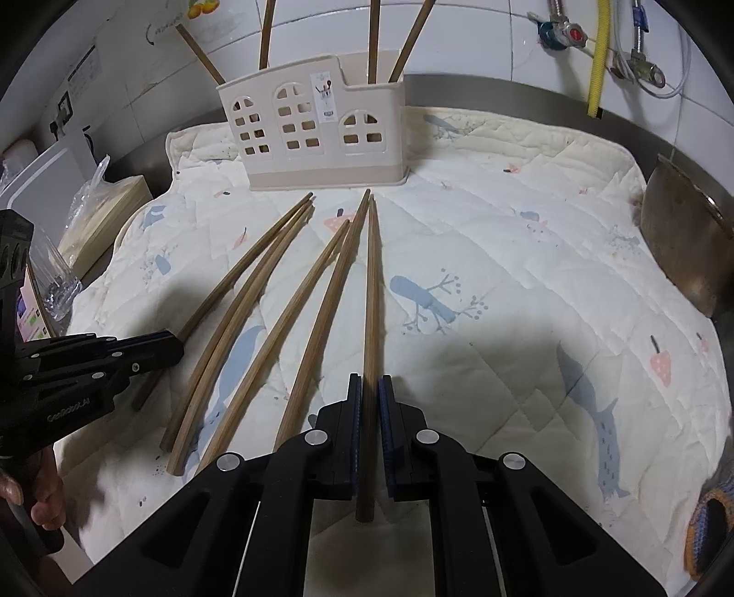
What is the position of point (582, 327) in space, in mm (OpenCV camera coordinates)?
(133, 9, 136)

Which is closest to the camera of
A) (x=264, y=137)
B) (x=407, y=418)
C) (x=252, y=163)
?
(x=407, y=418)

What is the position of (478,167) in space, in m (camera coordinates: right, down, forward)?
(0.131, -0.169, 0.282)

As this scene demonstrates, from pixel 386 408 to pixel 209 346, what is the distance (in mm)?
118

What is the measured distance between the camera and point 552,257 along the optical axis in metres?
0.177

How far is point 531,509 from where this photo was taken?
4.4cm

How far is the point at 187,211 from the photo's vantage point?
0.300 meters

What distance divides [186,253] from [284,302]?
149mm

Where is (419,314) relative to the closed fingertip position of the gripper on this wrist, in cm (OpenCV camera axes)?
(2.9, -3.5, 2.8)

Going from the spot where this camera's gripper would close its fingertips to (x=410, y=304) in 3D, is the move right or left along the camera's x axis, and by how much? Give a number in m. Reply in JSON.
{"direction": "right", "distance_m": 0.025}

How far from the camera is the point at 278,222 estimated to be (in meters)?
0.233

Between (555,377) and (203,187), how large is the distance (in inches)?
17.68

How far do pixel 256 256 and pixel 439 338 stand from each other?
15.4 centimetres

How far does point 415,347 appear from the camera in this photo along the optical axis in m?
0.144

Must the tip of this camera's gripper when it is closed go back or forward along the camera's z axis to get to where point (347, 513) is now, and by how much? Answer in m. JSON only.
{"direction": "back", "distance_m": 0.035}

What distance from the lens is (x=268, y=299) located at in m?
0.179

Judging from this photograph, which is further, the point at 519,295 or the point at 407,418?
the point at 519,295

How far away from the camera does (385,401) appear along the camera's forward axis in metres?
0.100

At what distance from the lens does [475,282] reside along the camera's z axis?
0.169 metres

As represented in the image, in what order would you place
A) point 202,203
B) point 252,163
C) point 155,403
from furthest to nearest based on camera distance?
point 202,203 > point 252,163 > point 155,403

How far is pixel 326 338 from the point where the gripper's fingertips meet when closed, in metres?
0.039

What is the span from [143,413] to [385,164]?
0.946 ft

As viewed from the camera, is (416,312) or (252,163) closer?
(416,312)

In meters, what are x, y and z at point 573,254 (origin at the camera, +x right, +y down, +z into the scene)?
(0.166, -0.047, 0.178)

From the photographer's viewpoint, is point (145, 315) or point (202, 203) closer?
point (145, 315)

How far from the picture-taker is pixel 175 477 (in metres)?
0.104

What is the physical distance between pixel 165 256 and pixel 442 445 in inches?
11.92
